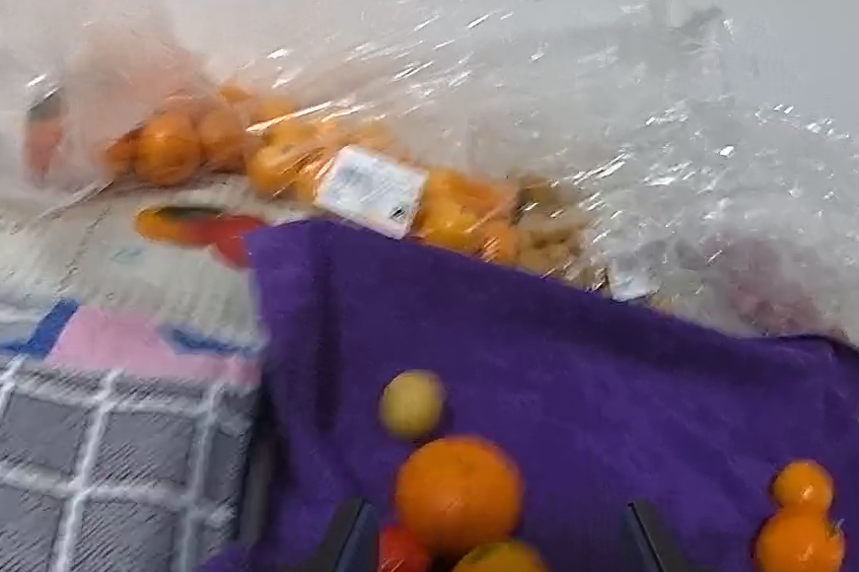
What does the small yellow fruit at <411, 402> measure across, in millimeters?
23 mm
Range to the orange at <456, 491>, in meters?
0.187 m
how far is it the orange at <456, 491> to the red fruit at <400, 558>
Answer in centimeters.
2.8 cm
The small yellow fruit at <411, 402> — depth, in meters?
0.221 m
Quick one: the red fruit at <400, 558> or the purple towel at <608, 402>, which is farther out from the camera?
The purple towel
